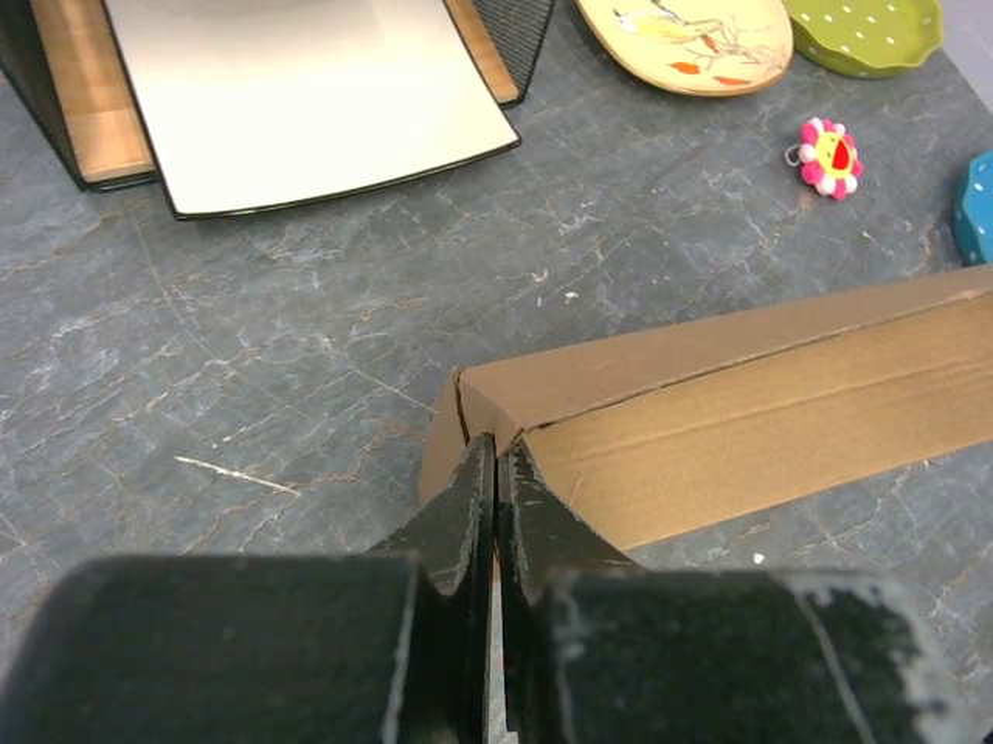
How much farther forward along the tool axis is the box @ (59,61) than the fingertips, in m? A rough figure will do. Tell me briefly.
Answer: The box @ (59,61): 0.30 m.
Determine the left-right offset of the box @ (59,61) from the fingertips. [m] A rough figure will do. Tell me briefly.
Answer: Something like 0.27 m left.
